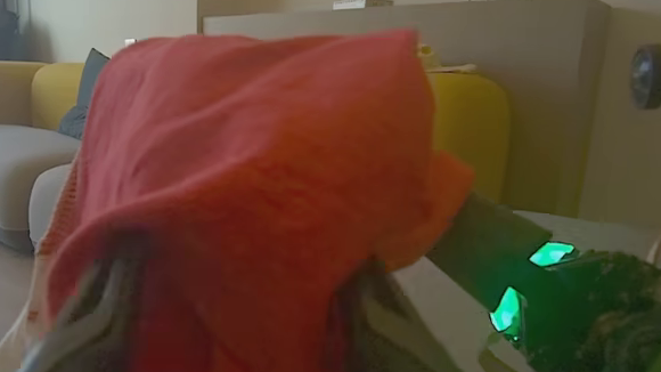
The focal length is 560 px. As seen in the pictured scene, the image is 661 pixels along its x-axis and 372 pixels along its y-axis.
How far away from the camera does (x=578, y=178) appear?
162.8 centimetres

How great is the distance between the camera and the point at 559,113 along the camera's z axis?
1492 millimetres

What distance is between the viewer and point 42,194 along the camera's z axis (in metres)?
1.532

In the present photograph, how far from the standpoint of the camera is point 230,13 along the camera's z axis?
7.881ft

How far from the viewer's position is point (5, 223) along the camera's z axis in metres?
1.670

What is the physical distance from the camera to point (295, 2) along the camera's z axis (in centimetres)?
230.4

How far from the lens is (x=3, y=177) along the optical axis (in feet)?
5.430

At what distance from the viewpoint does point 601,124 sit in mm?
1689

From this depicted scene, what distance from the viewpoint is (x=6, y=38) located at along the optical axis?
2996 millimetres
